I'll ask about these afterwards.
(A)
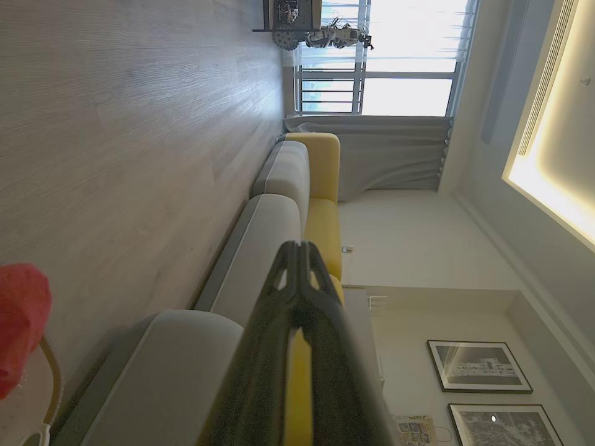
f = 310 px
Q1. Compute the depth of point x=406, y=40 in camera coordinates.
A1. I'd say 3.42 m.

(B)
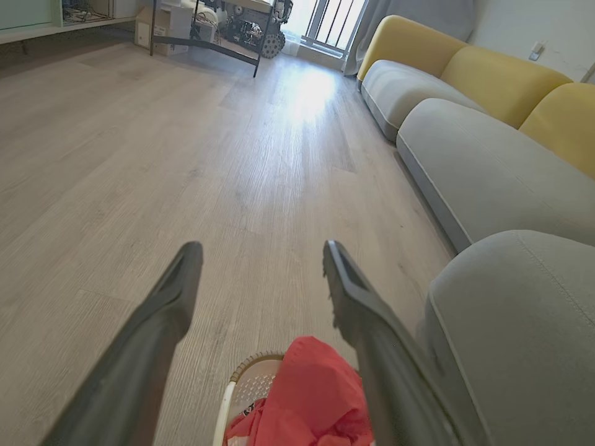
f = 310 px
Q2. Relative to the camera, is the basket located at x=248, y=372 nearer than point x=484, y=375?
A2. yep

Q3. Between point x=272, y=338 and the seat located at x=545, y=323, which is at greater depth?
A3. My answer is point x=272, y=338.

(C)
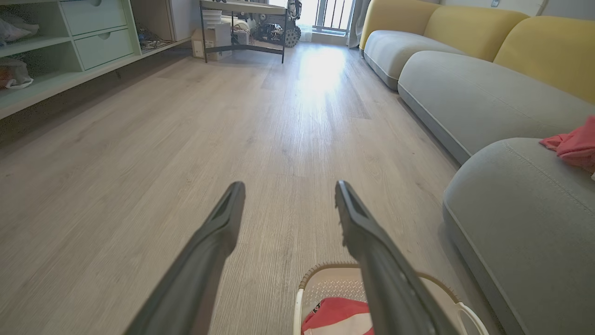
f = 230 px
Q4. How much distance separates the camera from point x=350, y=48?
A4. Point x=350, y=48 sits about 3.33 m away.

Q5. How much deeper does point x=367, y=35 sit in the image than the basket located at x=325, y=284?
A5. by 2.27 m

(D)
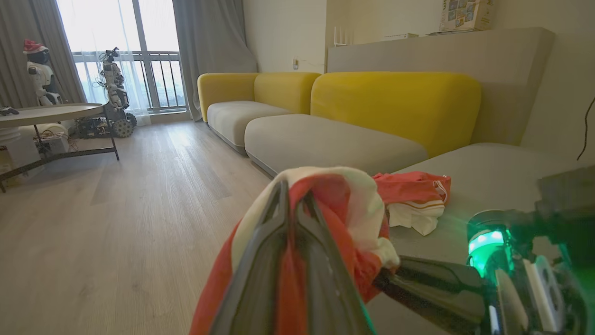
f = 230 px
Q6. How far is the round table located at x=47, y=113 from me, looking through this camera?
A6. Roughly 1.53 m from the viewpoint.

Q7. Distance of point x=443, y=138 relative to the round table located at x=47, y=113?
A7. Roughly 2.53 m in a straight line.

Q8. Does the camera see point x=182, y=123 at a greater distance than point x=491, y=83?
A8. yep

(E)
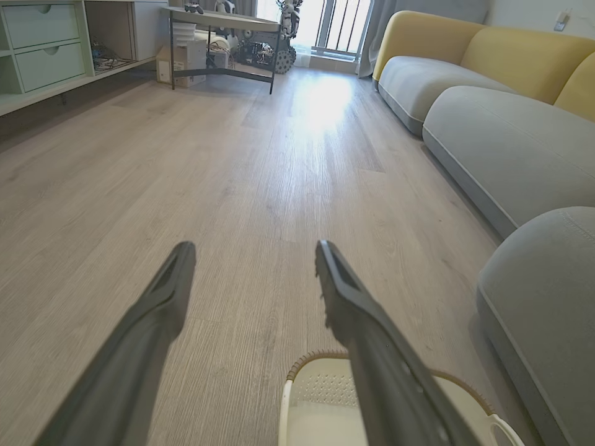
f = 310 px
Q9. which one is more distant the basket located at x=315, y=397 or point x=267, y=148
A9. Point x=267, y=148 is more distant.

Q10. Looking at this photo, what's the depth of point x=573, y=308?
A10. 0.50 m or so.

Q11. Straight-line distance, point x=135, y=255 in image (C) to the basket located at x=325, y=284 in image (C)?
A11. It comes to 0.48 m.

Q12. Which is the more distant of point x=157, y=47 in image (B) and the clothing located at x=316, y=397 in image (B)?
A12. Point x=157, y=47 in image (B) is the more distant one.

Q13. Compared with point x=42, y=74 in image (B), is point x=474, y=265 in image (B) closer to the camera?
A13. yep

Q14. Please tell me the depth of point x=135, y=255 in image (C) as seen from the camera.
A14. Looks like 0.57 m.

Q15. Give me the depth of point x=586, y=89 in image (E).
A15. About 1.47 m from the camera.

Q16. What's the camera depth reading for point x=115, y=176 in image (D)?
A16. 1.66 m, roughly.

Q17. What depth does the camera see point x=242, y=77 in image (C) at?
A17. Close to 1.81 m.

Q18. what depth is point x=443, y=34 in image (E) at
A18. The depth is 2.55 m.

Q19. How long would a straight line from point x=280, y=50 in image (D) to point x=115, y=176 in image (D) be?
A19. That's roughly 2.23 m.

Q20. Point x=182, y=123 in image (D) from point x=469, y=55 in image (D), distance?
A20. My estimate is 3.33 m.

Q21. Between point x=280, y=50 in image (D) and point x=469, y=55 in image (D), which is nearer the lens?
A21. point x=469, y=55 in image (D)

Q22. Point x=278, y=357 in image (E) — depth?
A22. 0.61 m.

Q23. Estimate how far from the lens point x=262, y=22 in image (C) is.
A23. Maybe 3.18 m.

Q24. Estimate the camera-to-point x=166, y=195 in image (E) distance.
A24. 0.99 m.

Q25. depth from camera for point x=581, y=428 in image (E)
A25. It's 0.45 m away.

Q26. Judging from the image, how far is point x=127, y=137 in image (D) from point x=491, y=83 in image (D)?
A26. Straight line: 3.41 m.

